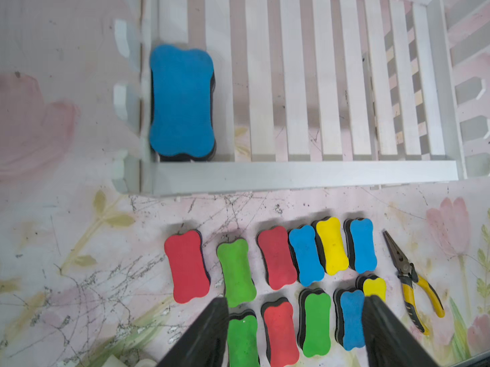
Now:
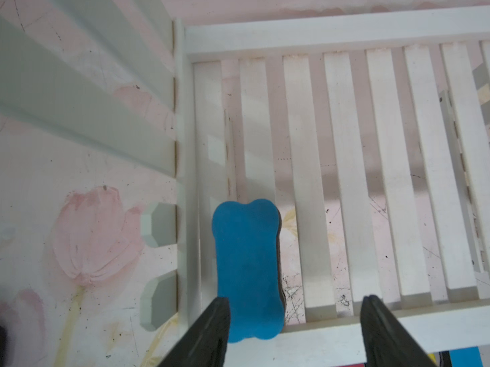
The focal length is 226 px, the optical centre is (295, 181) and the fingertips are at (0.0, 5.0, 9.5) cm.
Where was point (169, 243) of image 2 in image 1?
[136, 70]
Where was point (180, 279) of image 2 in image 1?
[143, 103]
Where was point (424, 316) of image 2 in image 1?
[336, 161]
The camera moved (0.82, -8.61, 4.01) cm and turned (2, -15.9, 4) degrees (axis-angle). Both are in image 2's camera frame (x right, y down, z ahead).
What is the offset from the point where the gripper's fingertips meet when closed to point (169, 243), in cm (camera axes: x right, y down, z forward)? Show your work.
Same point in image 1: (136, 70)
Lens distortion: small
Corrected for the turn = (136, 70) rotated by (-2, 15.9, -4) degrees = (212, 102)
Parallax in y = 102 - 243 = -141 px
Pixels from centre = 102 - 181 = -79 px
Depth = (focal length * move down - pixels from centre * move ahead) / parallax = (226 * (-8.61) - (-79) * 4.01) / (-141) = (-1945.86 - (-316.79)) / (-141) = -1629.07 / (-141) = 11.6 cm
Right of the camera: about -6.5 cm
Down from the camera: about 2.9 cm
Offset = (right, down, depth) - fingertips = (-6.5, 2.9, 11.6) - (0.0, 5.0, 9.5) = (-6.5, -2.1, 2.1) cm
Between the fingers? no
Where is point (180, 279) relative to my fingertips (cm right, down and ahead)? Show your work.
Same point in image 1: (143, 103)
Lens distortion: small
Corrected for the turn = (143, 103) rotated by (-2, 15.9, -4) degrees = (219, 128)
Parallax in y = 128 - 279 = -151 px
Pixels from centre = 128 - 181 = -53 px
Depth = (focal length * move down - pixels from centre * move ahead) / parallax = (226 * (-8.61) - (-53) * 4.01) / (-151) = (-1945.86 - (-212.53)) / (-151) = -1733.33 / (-151) = 11.5 cm
Right of the camera: about -5.9 cm
Down from the camera: about 4.7 cm
Offset = (right, down, depth) - fingertips = (-5.9, 4.7, 11.5) - (0.0, 5.0, 9.5) = (-5.9, -0.3, 2.0) cm
Between the fingers? no
